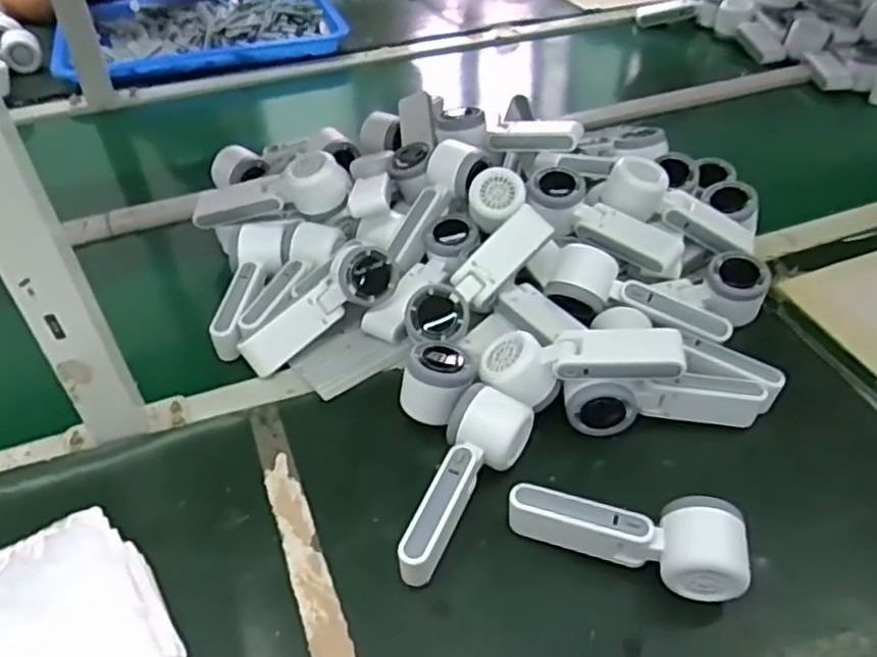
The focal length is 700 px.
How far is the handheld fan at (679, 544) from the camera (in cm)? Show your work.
Edges: (513, 530), (749, 547)
Real size ≈ 17.2 cm
Size in pixels = √((749 - 513)² + (547 - 530)²) = 237 px
Distance from the camera = focal length × real size / size in pixels = 700 × 17.2 / 237 = 50.8 cm
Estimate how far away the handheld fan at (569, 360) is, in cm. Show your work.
Edges: (478, 372), (686, 368)
Real size ≈ 17.2 cm
Size in pixels = √((686 - 478)² + (372 - 368)²) = 208 px
Distance from the camera = focal length × real size / size in pixels = 700 × 17.2 / 208 = 57.9 cm
